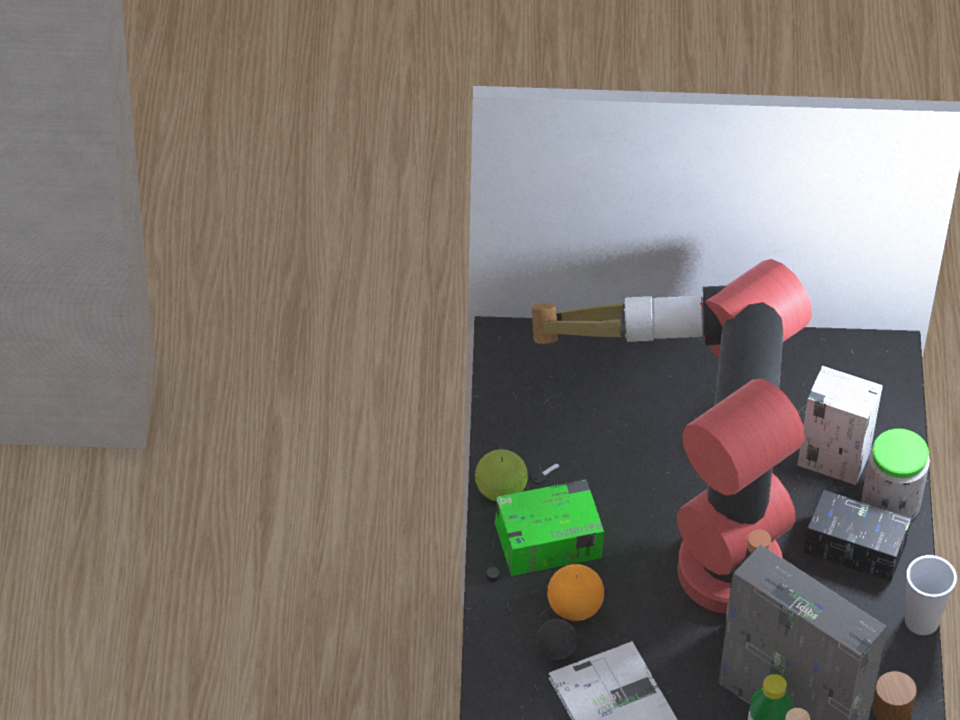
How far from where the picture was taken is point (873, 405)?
4756 millimetres

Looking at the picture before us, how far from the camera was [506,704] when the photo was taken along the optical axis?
463.2cm

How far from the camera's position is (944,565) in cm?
466.0

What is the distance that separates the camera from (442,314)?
6026 mm

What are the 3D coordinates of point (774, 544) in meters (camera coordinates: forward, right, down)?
(4.759, 0.408, 0.255)

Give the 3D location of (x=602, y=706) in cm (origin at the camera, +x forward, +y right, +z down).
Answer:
(461.8, 16.5, 46.5)

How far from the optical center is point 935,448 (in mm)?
5865

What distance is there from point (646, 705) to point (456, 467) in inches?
49.71

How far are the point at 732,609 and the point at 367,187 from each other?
1888mm

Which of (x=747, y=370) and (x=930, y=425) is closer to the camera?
(x=747, y=370)

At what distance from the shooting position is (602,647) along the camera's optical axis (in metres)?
4.691

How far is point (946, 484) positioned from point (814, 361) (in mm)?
895

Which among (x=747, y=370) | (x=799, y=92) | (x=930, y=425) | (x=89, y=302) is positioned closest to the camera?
(x=747, y=370)

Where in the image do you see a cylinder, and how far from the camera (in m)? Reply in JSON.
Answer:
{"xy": [894, 697], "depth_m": 4.589}

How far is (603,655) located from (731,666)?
0.592ft

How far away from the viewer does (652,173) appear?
4.783 meters

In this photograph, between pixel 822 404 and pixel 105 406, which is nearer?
pixel 822 404

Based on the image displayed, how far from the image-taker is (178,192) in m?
6.189
